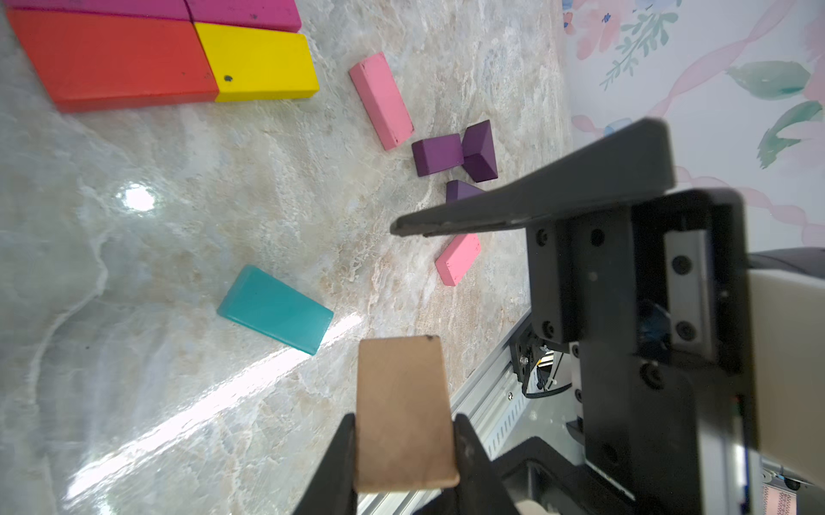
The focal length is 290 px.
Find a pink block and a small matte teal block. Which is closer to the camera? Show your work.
Pink block: pixel (371, 74), depth ~ 21.2 cm
Small matte teal block: pixel (262, 303), depth ~ 16.3 cm
Comparison: 16.3 < 21.2
Closer: small matte teal block
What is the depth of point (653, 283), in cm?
10.4
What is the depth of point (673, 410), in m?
0.086
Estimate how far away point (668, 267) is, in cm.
9.7
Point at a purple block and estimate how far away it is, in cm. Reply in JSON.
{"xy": [436, 152], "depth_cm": 26.6}
